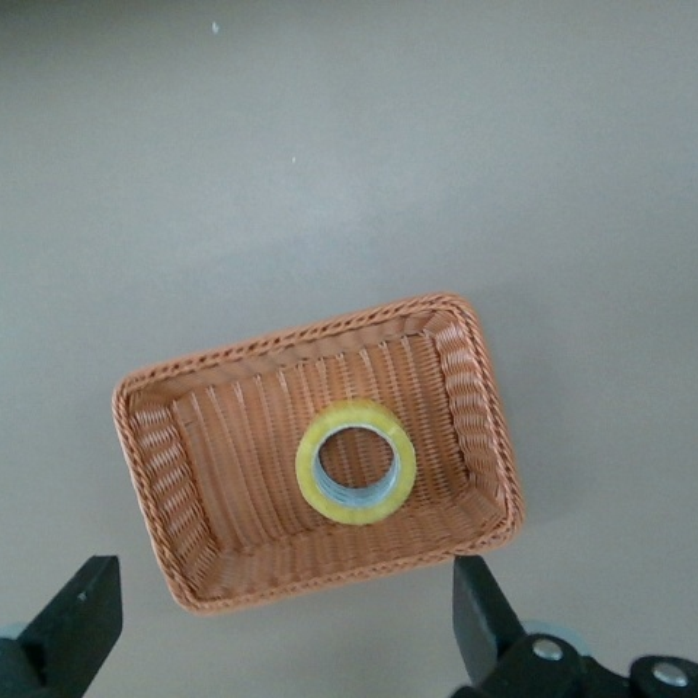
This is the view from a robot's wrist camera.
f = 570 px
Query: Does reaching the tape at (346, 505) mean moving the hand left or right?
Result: right
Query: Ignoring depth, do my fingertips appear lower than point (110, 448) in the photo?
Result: yes
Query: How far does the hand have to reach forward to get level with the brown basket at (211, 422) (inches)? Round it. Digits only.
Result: 16
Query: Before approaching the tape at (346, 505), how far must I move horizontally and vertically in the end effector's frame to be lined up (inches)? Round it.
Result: right: 1, then down: 4
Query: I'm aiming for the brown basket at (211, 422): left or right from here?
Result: left
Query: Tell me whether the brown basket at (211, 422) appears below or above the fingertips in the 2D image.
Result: above
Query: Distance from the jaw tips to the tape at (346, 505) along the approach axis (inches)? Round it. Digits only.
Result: 14
